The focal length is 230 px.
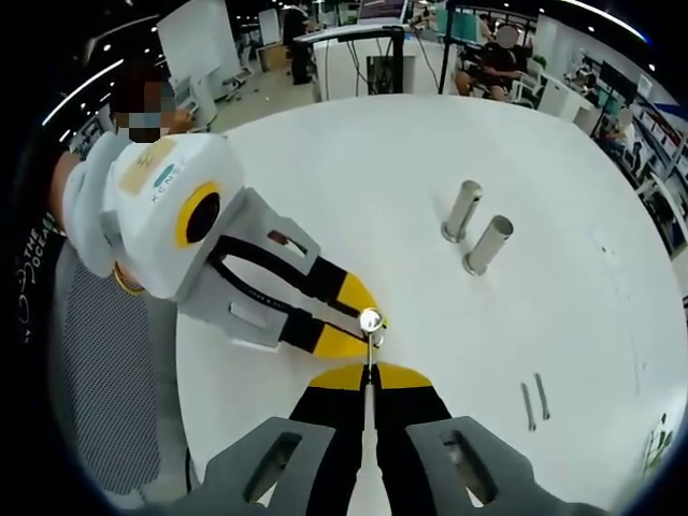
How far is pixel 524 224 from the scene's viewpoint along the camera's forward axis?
0.221 metres

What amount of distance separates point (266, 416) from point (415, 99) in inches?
22.72

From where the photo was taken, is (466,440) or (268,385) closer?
(466,440)

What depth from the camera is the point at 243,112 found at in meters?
2.172

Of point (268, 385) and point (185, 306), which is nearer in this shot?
point (185, 306)

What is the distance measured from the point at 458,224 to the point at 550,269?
0.434ft

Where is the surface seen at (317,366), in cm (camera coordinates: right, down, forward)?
(-3.2, 8.2, 16.6)

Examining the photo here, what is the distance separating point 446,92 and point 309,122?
182.9 cm

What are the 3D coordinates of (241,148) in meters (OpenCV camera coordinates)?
(-0.207, -0.203, 0.331)

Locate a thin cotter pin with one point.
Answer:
[374, 343]

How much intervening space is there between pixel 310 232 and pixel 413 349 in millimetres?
148

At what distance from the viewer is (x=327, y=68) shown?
4.264 ft

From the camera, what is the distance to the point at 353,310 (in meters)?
0.142

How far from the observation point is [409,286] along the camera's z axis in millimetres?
194

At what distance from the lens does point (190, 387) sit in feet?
0.498

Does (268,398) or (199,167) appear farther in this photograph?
(268,398)

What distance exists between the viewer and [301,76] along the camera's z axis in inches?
96.38

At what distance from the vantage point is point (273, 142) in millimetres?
327
